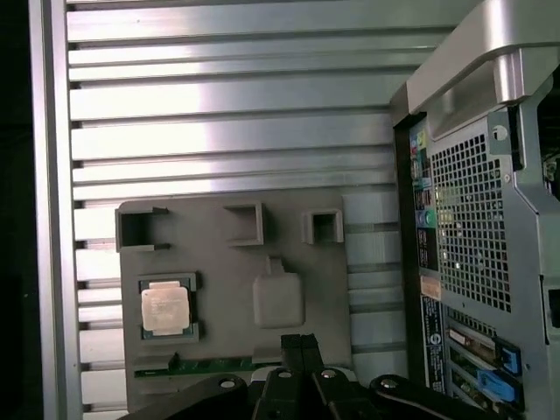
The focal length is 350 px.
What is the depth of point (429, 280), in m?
0.31
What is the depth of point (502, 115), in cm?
19.4
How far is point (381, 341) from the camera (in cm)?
34.3
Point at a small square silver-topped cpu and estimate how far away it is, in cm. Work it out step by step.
Position in the image: (166, 308)
Edges: (164, 282), (166, 334)
Span in pixels = √((166 − 164)² + (334 − 282)²) = 52 px
Real span ≈ 4.9 cm
Distance from the camera = focal length × real span / span in pixels = 350 × 4.9 / 52 = 33.0 cm
